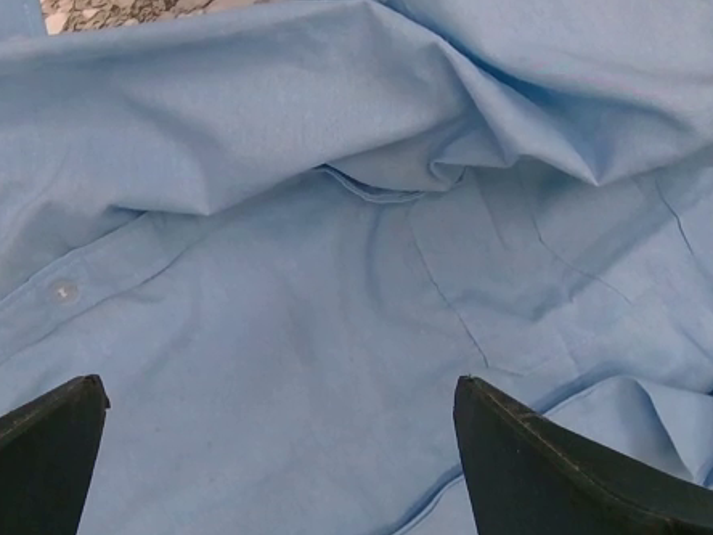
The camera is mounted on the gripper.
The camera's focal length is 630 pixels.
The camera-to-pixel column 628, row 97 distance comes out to twenty-one centimetres.
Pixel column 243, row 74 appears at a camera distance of twenty-five centimetres.
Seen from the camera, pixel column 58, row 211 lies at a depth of twenty-five centimetres.
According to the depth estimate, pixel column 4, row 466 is nine centimetres from the camera.
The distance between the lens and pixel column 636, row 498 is eight centimetres.
